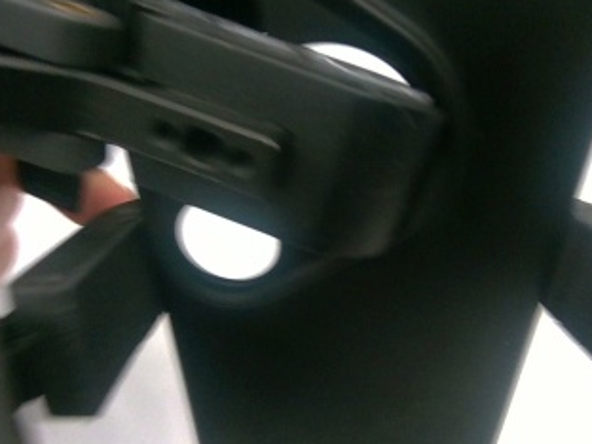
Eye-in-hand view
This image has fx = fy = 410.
How far off is the case near x=372, y=367 from whoever took this picture?
about 8.8 cm
How far off is the point at x=247, y=359 from whoever took this picture?
about 9.1 cm
How far off is the point at x=583, y=334 from whoever took this picture?
about 7.4 cm
